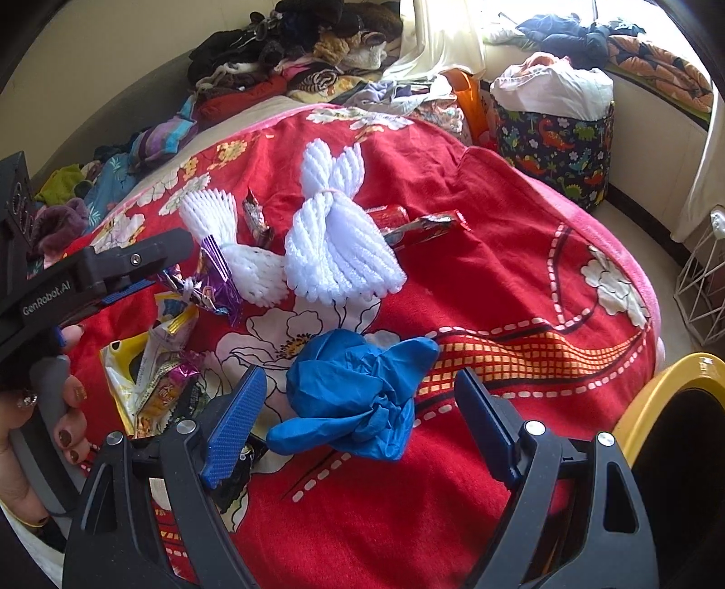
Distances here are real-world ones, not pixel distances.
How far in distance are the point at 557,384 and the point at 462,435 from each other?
61 mm

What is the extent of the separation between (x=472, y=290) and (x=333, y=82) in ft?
5.179

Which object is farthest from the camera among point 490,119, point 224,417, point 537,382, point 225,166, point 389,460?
point 490,119

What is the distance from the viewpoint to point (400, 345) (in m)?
0.131

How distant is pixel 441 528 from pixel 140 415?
179 millimetres

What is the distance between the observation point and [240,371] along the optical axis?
14.5cm

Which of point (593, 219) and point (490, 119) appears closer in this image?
point (593, 219)

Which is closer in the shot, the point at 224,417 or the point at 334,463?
the point at 224,417

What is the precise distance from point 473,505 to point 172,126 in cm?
143.4

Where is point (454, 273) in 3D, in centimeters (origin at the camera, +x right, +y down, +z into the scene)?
(6.0, -1.5, 17.2)

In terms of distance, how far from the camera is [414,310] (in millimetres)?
161

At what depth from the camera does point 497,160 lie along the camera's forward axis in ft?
0.665

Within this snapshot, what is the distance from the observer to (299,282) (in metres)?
0.129

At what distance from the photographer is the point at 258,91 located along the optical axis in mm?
1076

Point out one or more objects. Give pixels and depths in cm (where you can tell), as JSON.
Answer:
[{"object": "white wire basket", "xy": [703, 290]}, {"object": "yellow-rimmed bin", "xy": [657, 390]}, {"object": "balled blue glove", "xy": [354, 390], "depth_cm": 11.2}, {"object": "red-and-silver wrapper", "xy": [417, 227], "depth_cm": 16.7}, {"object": "dinosaur-print basket", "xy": [558, 145], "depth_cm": 66.9}]

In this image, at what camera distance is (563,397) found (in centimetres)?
11.3

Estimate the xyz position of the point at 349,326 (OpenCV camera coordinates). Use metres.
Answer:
(-0.007, 0.018, 0.169)

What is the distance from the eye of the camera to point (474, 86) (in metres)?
1.059
